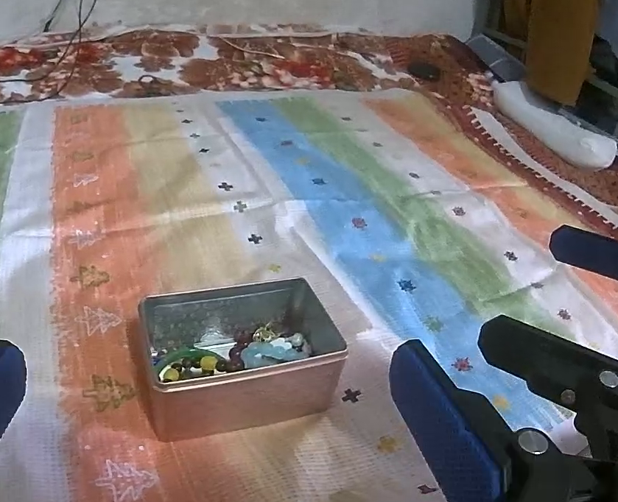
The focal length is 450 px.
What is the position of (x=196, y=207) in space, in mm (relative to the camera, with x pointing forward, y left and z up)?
(541, 137, 54)

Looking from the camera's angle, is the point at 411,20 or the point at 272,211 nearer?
the point at 272,211

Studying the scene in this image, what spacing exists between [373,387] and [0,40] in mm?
1144

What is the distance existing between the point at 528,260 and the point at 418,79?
2.397 feet

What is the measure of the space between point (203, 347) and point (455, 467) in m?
0.326

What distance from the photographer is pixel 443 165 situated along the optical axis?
792 mm

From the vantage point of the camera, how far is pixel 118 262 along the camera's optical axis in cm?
44.5

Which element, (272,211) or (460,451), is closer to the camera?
(460,451)

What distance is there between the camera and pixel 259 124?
78.4cm

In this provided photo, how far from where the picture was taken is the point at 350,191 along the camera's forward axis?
644 millimetres

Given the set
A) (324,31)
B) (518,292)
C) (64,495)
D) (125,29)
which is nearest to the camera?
(64,495)

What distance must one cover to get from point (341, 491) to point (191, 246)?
0.309m

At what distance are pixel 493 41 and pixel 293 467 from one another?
4.804ft

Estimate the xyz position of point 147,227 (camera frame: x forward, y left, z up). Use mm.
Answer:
(498, 185, 27)

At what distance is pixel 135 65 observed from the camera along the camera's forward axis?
90.5cm

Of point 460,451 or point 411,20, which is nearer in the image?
point 460,451

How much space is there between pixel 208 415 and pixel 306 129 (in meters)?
0.611

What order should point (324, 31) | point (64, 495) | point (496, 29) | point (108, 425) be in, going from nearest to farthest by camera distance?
point (64, 495) → point (108, 425) → point (324, 31) → point (496, 29)

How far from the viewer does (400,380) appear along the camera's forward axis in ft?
0.361

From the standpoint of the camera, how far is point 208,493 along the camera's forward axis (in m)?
0.268

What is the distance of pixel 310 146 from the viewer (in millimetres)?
743

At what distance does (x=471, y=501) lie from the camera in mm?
73

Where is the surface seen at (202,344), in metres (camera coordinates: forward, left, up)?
(0.379, 0.090, -0.082)
